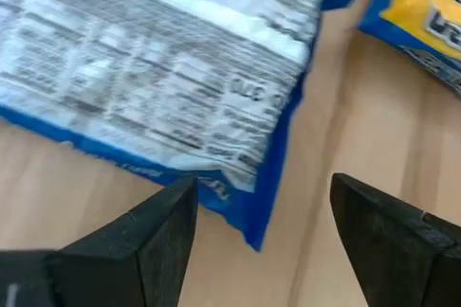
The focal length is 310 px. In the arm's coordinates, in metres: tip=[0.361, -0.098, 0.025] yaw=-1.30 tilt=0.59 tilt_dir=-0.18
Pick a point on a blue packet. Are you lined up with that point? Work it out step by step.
Blue packet: at (142, 70)
Where the gripper would land: (245, 193)
Offset right in the image ≈ -0.044 m
Offset up in the image ≈ 0.039 m
Image right, in the arm's axes = (cos(yaw), sin(yaw)) = (cos(-1.30), sin(-1.30)) = (0.267, -0.964)
Image up, in the arm's axes = (-sin(yaw), cos(yaw)) = (0.964, 0.267)
Move = offset right · image right + offset up · image up = -0.044 · (0.267, -0.964) + 0.039 · (0.964, 0.267) = (0.026, 0.053) m
Goal = tip + move = (0.361, -0.098) + (0.026, 0.053) = (0.387, -0.045) m
Distance to move = √(0.026² + 0.053²) = 0.059 m
Lined up (within 0.02 m)? 0.059 ≥ 0.02, so no
